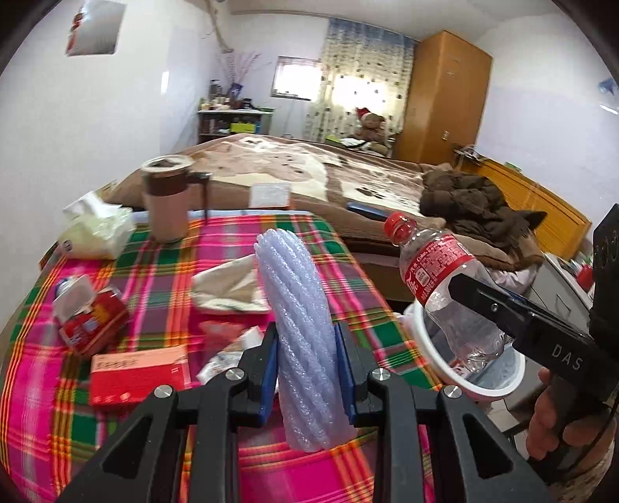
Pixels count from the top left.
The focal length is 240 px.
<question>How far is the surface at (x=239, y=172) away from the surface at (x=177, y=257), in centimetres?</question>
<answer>Approximately 62.9 cm</answer>
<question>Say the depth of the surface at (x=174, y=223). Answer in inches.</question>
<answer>Approximately 13.8 in</answer>
